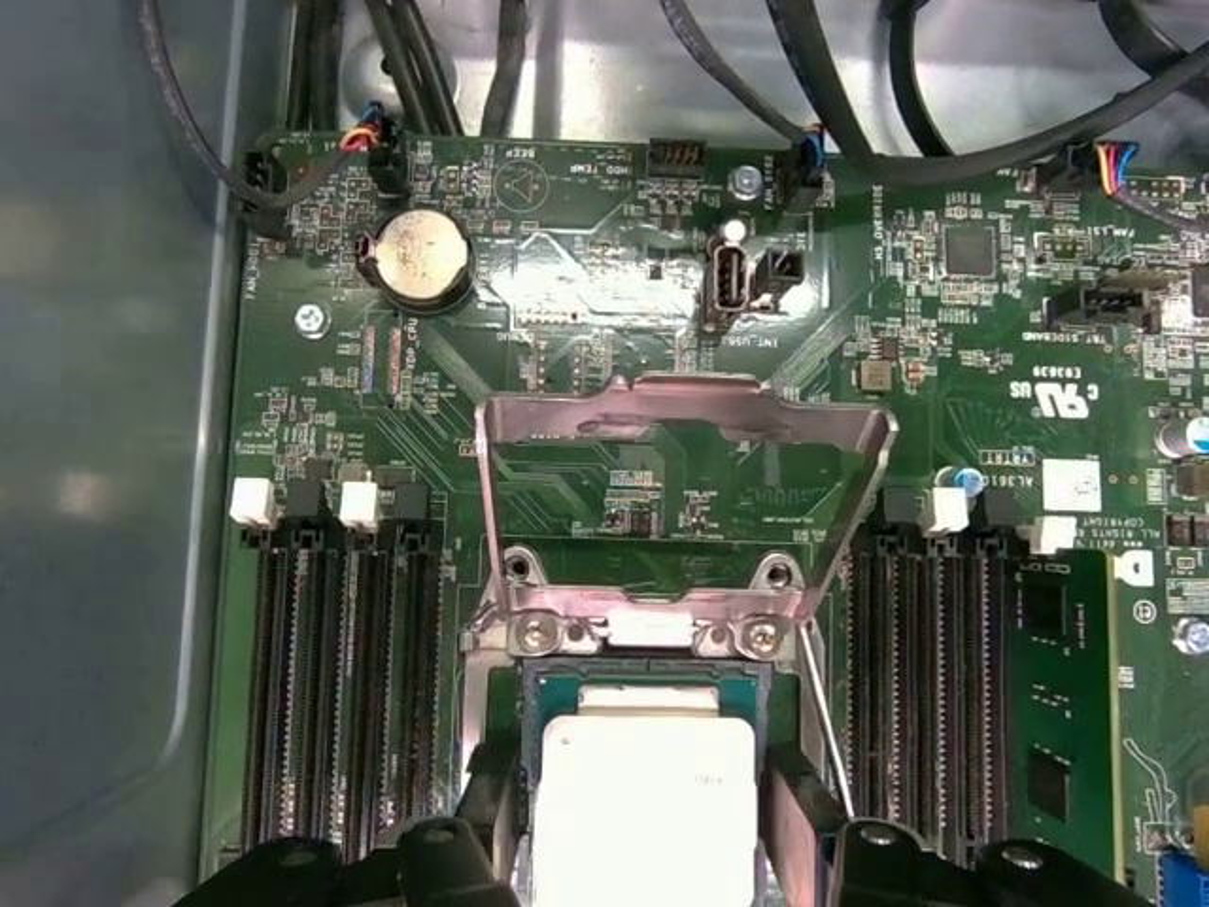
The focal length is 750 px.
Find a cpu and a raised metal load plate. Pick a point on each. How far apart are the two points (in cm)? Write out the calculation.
Cpu: at (643, 783), depth ≈ 14.8 cm
Raised metal load plate: at (681, 492), depth ≈ 16.2 cm
Gap in the image plane ≈ 5.8 cm
Depth gap = 16.2 - 14.8 = 1.4 cm
Distance = √(gap in the image plane² + depth gap²) = √(5.8² + 1.4²) = 6.0 cm
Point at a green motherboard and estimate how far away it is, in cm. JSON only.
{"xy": [624, 341], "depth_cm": 16.5}
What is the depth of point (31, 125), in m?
0.10
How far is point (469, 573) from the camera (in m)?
0.16
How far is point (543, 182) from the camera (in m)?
0.17
